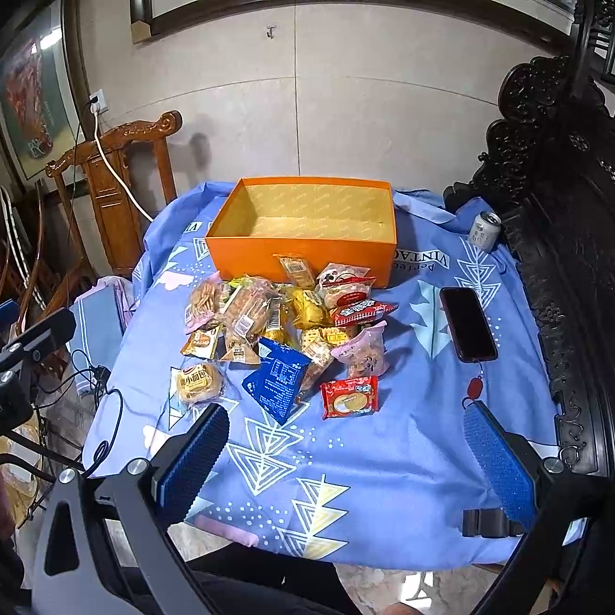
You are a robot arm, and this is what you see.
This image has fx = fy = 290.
[request] In a mirror-image copy of the picture, is the round bun packet near (197, 382) farther left than the black phone?
[reply] No
[request] If the round bun packet near (197, 382) rolls and bumps the black phone, does the black phone get pushed left or right as the camera sees it?
[reply] Right
